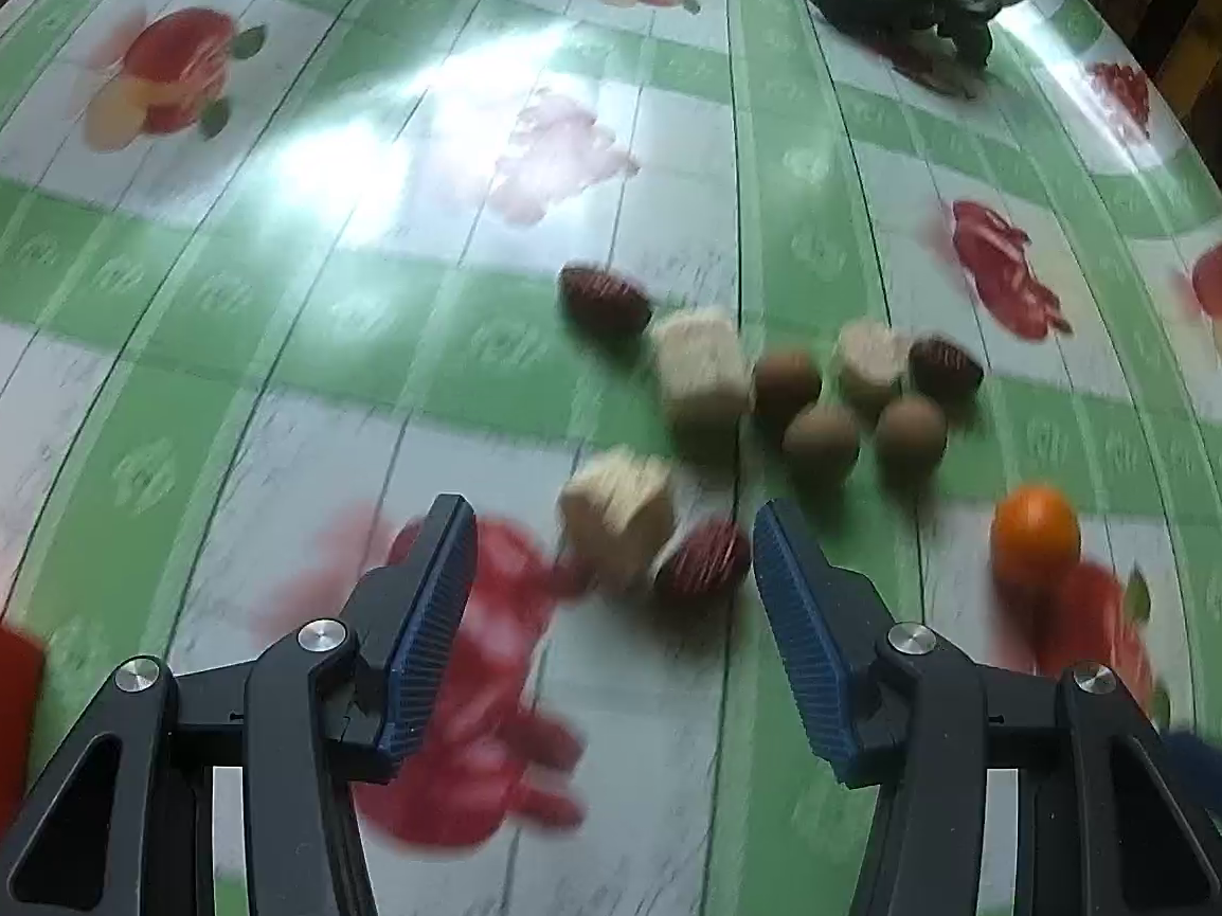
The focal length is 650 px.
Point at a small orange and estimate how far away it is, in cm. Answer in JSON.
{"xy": [1035, 525], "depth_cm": 16.2}
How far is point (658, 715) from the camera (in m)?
0.143
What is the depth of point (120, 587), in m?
0.133
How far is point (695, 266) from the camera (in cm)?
23.1
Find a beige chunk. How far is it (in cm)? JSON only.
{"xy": [617, 501], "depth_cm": 14.7}
